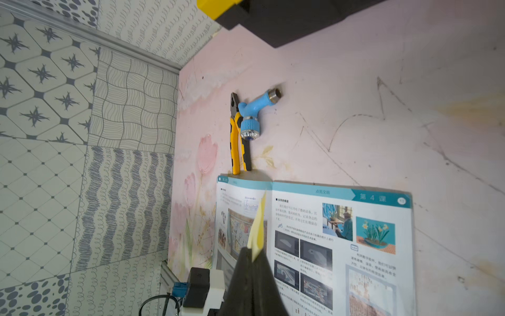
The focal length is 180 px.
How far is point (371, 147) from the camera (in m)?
0.21
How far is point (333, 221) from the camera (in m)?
0.24
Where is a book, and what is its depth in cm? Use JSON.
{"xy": [339, 246], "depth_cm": 22.9}
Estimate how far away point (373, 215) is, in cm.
20.4
